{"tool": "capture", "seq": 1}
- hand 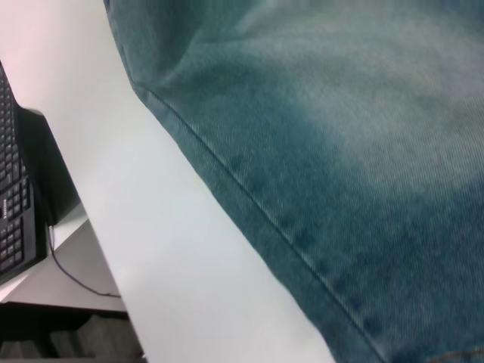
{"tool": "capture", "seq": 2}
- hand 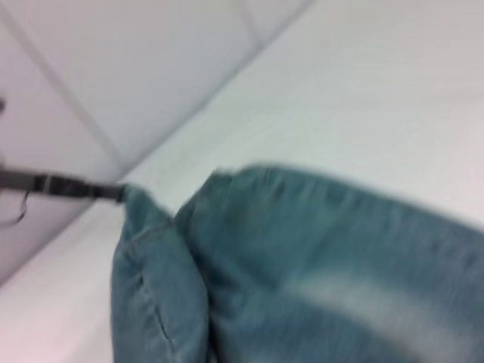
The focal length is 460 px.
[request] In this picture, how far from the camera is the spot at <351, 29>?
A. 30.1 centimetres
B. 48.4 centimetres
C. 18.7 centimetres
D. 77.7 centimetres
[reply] D
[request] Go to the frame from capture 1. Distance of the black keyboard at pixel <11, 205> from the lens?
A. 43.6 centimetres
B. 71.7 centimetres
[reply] B
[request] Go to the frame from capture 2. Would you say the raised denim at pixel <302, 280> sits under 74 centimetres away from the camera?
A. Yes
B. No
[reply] A
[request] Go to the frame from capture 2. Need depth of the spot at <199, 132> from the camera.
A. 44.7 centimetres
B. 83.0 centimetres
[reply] B
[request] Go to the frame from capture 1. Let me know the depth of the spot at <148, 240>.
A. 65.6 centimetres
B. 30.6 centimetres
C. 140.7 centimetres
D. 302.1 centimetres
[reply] B
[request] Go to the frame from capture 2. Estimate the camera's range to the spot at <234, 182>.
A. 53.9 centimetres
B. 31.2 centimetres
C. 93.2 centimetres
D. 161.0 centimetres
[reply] A
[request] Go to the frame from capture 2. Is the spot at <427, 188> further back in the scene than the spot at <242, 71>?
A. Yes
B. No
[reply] B
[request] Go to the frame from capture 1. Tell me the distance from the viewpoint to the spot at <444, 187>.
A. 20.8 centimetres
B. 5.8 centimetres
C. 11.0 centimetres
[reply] A
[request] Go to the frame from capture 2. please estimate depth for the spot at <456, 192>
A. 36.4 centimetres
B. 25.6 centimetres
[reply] A
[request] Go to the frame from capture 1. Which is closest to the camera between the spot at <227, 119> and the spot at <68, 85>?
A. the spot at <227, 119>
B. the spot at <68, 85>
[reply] A
